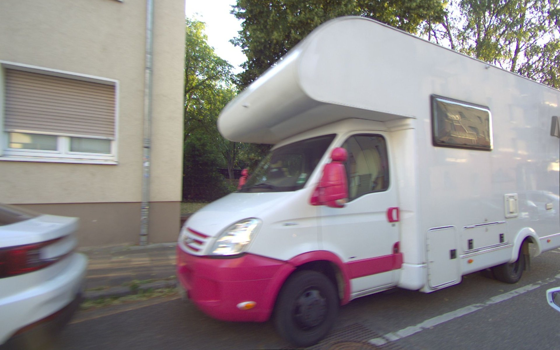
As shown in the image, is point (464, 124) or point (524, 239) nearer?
point (464, 124)

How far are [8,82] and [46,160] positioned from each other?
146 cm

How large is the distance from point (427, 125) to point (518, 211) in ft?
7.78

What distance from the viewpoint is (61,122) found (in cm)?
543

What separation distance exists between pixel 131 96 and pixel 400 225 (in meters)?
5.45

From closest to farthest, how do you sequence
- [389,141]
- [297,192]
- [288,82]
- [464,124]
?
[288,82], [297,192], [389,141], [464,124]

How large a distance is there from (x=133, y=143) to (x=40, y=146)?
160 cm

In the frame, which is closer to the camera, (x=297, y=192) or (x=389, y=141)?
(x=297, y=192)

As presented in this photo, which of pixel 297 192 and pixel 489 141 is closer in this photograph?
pixel 297 192

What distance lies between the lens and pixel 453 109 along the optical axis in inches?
149

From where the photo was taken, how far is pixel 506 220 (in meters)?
4.25

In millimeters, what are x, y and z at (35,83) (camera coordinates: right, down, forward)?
(-4537, -1655, 5285)

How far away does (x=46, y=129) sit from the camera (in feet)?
17.5

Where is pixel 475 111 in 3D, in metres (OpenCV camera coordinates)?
(2.72, -0.89, 4.03)

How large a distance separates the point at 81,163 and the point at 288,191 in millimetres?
4702

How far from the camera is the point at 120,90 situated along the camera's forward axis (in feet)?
18.5

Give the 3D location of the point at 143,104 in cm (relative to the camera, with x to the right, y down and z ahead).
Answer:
(-282, -143, 586)

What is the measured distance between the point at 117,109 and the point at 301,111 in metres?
4.23

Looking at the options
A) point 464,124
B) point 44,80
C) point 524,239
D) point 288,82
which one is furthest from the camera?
point 44,80

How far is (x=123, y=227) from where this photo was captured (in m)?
5.74

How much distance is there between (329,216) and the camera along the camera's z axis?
2804 mm

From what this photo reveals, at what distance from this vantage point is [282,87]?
2512 millimetres

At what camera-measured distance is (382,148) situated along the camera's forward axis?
3.31m
